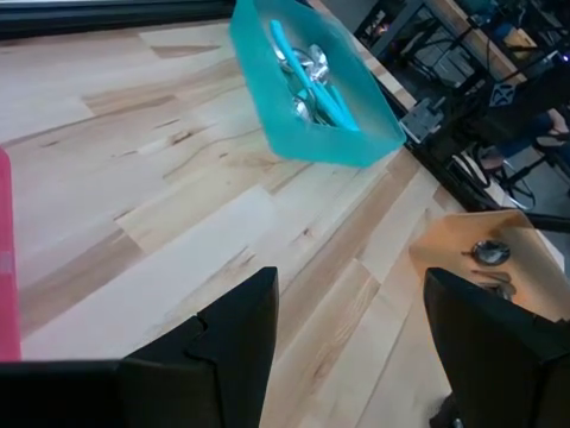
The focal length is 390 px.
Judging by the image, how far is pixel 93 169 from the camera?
32.6 centimetres

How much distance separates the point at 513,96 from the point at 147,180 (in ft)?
1.578

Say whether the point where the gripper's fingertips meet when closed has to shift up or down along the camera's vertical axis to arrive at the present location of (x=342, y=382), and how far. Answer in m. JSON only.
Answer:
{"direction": "down", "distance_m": 0.128}

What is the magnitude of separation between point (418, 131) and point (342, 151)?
0.240 meters

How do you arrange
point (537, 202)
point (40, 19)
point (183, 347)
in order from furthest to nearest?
point (537, 202) → point (40, 19) → point (183, 347)

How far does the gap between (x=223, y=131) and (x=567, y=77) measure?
418 millimetres

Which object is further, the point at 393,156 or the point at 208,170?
the point at 393,156

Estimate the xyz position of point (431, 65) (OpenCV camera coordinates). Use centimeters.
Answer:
(95.8, -96.6, 243.9)

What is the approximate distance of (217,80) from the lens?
473 millimetres

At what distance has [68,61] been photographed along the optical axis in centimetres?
37.3

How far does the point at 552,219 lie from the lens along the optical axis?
1.908 feet

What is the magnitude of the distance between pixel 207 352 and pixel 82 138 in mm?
327

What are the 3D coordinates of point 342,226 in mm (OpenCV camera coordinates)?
(68, 15, 447)

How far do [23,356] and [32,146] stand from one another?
159mm

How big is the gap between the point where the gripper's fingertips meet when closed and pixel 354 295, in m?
0.300

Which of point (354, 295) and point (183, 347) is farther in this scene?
point (354, 295)

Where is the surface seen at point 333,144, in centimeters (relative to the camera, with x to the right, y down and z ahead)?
(5.9, -8.4, 46.3)

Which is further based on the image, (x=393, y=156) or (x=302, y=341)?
(x=393, y=156)

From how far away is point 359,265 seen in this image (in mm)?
425

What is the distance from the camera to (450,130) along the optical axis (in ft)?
1.954

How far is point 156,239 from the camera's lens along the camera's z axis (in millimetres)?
319

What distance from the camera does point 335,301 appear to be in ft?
1.242

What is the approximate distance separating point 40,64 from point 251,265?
0.838 ft

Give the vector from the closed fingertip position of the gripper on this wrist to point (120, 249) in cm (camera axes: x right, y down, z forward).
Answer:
(-14.3, 0.6, 19.3)

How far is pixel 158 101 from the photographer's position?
0.405 metres

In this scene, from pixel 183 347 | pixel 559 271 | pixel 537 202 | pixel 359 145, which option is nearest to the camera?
pixel 183 347

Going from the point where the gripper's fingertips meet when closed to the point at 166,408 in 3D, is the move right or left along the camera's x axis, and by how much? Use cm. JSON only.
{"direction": "left", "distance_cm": 3.3}
